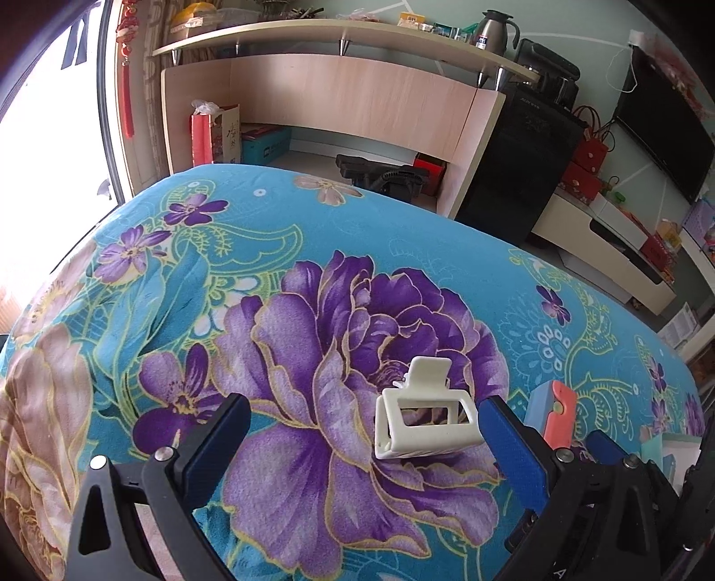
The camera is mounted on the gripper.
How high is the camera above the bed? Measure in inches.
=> The camera is at 5.6 in.
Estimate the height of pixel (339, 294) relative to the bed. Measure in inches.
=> It's 0.0 in up.
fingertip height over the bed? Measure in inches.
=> The tips are 0.7 in up.
